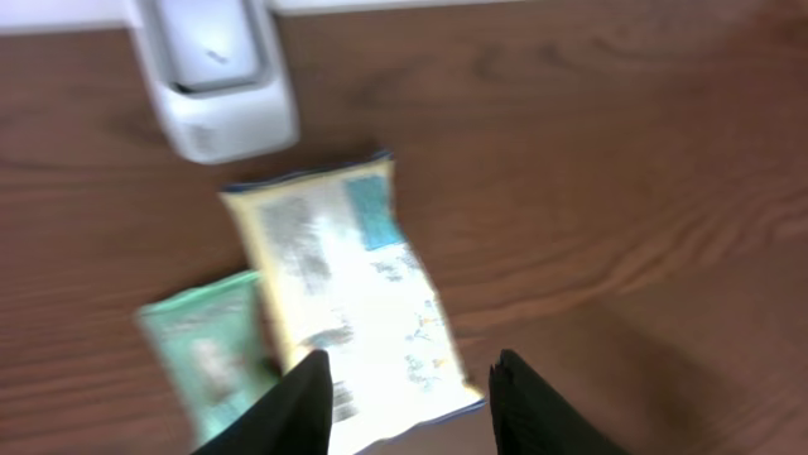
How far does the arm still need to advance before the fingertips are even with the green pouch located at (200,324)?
Roughly 15.0 cm ahead of the tips.

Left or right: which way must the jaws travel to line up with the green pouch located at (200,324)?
Easy: left.

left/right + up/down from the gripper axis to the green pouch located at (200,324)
Go 14.1 cm to the left and 10.9 cm down.

